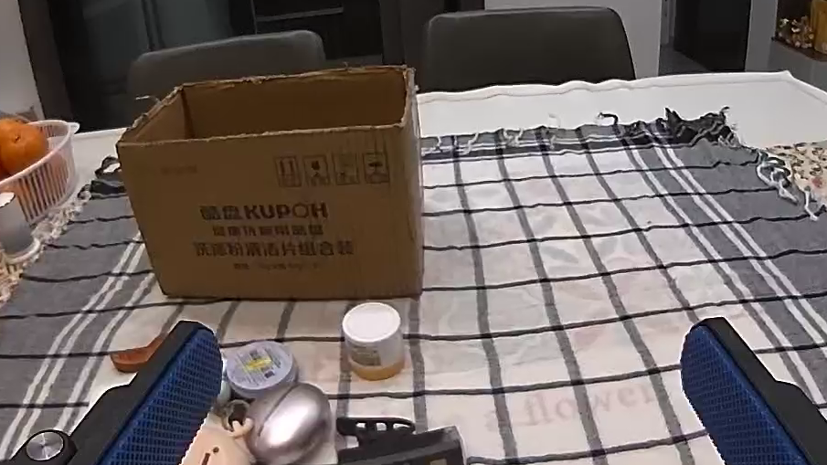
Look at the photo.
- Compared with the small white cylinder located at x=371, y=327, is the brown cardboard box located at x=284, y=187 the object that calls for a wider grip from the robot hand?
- Yes
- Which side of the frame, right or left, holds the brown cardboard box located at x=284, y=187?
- Left
